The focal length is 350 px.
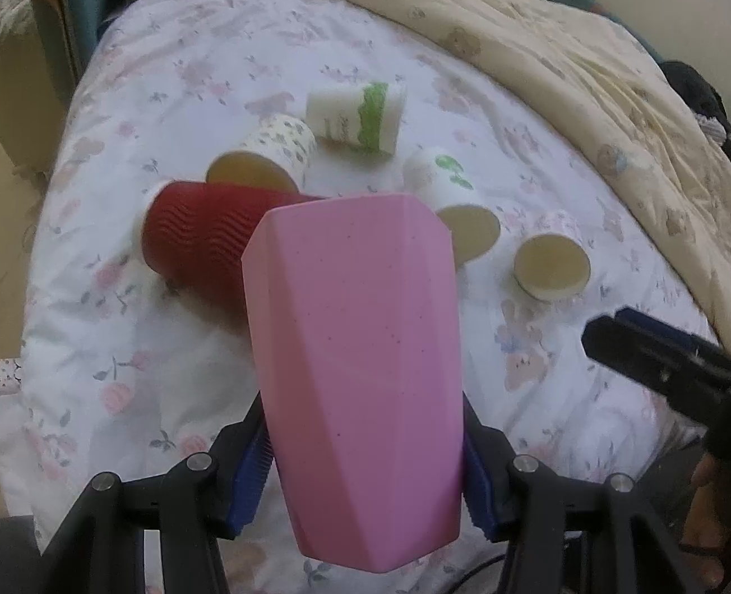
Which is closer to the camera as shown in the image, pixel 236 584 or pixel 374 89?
pixel 236 584

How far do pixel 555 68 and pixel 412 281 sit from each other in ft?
1.92

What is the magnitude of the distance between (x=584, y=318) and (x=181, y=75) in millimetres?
506

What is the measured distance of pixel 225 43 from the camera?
329 millimetres

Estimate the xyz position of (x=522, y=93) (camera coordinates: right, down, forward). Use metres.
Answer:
(0.240, -0.313, 0.423)

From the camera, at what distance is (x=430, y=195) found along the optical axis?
0.779 feet

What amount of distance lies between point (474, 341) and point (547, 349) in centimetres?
7.6

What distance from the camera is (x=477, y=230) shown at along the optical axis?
24.5cm

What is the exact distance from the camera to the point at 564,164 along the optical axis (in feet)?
1.28

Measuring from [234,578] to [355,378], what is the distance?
171 millimetres

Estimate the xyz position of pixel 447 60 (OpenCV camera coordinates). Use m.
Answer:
(0.127, -0.367, 0.433)

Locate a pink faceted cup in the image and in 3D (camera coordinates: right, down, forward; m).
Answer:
[359, 375], at (-0.001, 0.017, 0.075)

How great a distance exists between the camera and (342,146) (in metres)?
0.30

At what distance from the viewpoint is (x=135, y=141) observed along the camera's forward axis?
23.5cm

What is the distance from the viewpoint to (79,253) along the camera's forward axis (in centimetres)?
18.1

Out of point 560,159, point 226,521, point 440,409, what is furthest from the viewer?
point 560,159

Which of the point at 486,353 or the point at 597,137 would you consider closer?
the point at 486,353

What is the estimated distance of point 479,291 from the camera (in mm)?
278
